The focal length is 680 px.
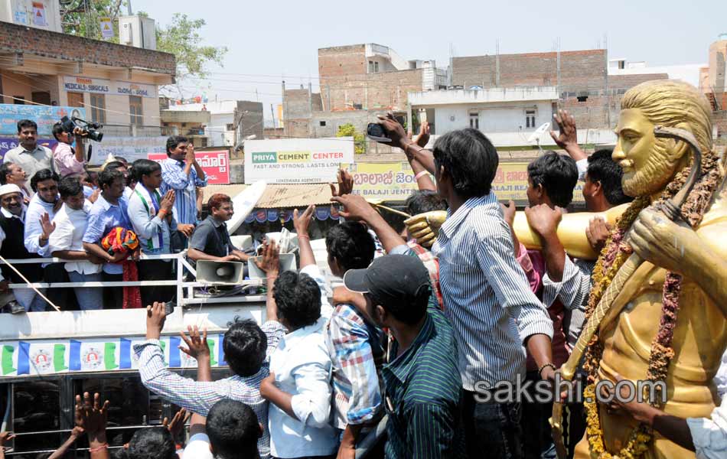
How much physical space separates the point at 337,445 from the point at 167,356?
2.56 meters

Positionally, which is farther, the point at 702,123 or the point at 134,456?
the point at 134,456

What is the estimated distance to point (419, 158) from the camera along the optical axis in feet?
12.4

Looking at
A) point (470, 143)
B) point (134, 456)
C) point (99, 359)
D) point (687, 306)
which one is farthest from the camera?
point (99, 359)

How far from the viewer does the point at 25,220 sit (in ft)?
19.2

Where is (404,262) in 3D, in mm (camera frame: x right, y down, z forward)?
(140, 111, 2332)

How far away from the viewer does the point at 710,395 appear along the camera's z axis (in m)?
2.14

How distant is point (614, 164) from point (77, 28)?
39221mm

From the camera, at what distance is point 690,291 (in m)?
2.07

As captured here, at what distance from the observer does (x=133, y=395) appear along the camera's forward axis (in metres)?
5.48

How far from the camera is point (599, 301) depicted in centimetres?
245

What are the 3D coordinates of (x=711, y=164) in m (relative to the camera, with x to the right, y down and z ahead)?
(1.12, -0.21, 2.20)

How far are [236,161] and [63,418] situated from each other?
2385 centimetres

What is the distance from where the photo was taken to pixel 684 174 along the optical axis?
2197mm

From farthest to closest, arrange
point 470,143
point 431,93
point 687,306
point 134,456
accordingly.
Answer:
point 431,93 → point 134,456 → point 470,143 → point 687,306

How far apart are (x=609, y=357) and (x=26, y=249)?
206 inches

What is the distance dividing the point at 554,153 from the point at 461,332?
112 centimetres

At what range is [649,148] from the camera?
2.24 m

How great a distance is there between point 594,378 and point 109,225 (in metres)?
4.47

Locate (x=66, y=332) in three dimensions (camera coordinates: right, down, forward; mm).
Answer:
(-2473, 856, 5688)

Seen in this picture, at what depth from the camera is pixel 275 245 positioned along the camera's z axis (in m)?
4.64

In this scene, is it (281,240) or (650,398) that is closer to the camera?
(650,398)

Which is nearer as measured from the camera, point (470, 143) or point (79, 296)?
point (470, 143)
